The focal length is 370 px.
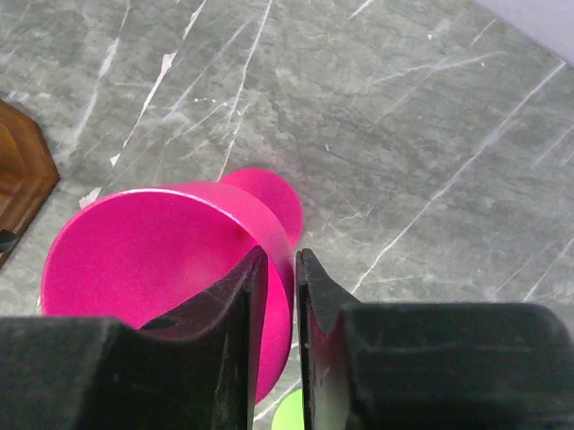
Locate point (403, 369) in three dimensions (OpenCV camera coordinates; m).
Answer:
(0.010, 0.013, 0.032)

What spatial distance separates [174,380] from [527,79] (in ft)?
1.16

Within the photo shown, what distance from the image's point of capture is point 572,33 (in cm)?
27.1

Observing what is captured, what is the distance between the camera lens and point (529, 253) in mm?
303

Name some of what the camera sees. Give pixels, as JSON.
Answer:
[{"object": "magenta wine glass", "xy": [147, 259]}]

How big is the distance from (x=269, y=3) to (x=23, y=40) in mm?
183

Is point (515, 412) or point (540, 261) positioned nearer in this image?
point (515, 412)

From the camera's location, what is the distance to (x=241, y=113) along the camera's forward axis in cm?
28.4

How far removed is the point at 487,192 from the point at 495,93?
0.265ft

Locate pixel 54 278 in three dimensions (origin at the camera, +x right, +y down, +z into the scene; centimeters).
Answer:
(-8.4, 2.3, 13.5)

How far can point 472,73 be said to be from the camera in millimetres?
292

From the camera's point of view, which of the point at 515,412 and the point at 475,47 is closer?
the point at 515,412

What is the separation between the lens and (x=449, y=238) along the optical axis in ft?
0.98

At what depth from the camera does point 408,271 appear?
298 millimetres

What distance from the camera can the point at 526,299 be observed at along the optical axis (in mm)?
305

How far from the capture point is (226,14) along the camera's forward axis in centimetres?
27.9

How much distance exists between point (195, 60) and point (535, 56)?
0.895ft

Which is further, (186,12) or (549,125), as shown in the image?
(549,125)
